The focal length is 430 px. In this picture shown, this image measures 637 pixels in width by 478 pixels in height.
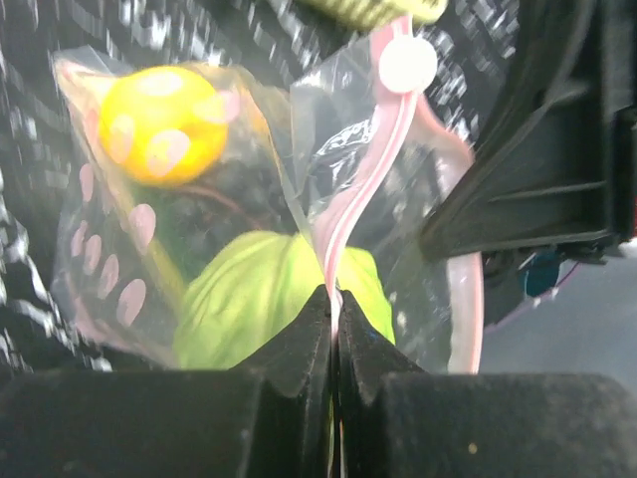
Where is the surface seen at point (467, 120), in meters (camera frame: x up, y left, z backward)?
(0.150, -0.190, -0.540)

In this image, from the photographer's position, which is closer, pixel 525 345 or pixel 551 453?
pixel 551 453

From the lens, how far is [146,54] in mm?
395

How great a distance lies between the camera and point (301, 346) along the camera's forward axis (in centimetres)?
9.0

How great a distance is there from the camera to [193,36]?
41.1 centimetres

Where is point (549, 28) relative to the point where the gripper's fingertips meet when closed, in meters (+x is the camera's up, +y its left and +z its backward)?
(0.100, -0.083, -0.010)

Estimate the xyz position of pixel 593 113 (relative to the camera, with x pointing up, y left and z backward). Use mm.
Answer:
(49, -107, -161)

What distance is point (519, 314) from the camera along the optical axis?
1.885 feet

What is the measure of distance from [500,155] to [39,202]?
0.36 m

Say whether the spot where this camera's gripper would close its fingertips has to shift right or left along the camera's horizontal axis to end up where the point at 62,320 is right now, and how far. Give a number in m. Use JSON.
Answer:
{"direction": "left", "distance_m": 0.220}

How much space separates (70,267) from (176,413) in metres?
0.39

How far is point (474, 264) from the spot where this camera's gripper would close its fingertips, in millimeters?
87

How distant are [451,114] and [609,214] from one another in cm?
39.0

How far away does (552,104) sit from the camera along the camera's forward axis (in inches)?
6.19

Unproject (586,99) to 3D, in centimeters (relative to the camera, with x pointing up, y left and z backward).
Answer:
(5.4, -10.3, -15.9)

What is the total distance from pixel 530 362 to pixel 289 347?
0.60 m

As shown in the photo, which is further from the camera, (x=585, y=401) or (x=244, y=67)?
(x=244, y=67)

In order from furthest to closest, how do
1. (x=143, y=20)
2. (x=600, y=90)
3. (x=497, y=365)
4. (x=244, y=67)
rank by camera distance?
(x=497, y=365) → (x=244, y=67) → (x=143, y=20) → (x=600, y=90)

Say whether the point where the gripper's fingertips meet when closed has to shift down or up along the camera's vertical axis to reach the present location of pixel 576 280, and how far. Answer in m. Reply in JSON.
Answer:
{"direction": "down", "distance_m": 0.043}

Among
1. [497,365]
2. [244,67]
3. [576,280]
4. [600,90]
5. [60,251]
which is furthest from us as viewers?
[576,280]

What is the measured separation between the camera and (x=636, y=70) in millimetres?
150

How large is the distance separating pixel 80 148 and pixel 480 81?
466mm

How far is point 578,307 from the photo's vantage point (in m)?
0.62

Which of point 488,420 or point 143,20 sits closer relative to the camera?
point 488,420

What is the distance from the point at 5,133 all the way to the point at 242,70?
0.682 feet

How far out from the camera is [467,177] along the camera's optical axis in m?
0.18

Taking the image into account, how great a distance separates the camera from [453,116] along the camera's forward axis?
1.742 feet
